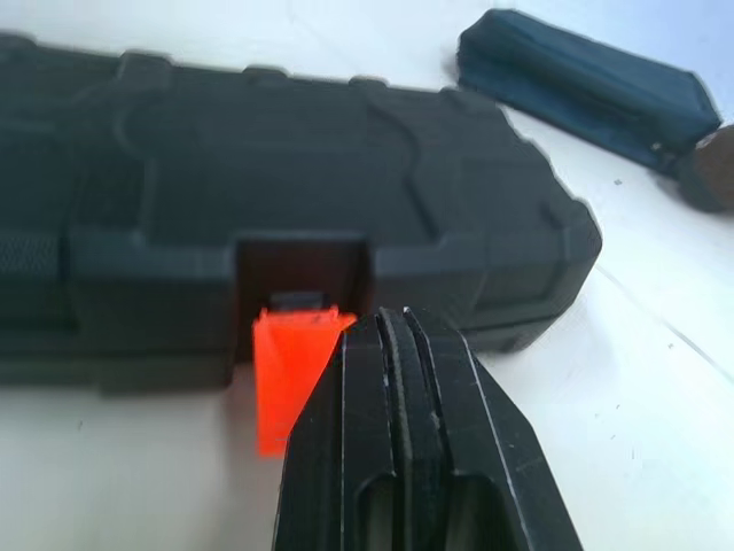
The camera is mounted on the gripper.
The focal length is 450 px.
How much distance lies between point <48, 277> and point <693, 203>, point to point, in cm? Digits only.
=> 41.7
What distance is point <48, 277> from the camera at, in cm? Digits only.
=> 10.7
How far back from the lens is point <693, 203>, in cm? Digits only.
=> 35.0
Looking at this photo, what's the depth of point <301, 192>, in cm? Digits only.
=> 13.8
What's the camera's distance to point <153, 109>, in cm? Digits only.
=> 15.6
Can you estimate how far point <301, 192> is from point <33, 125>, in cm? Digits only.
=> 8.3
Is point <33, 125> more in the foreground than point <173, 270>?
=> nope
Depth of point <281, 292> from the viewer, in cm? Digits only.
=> 13.2
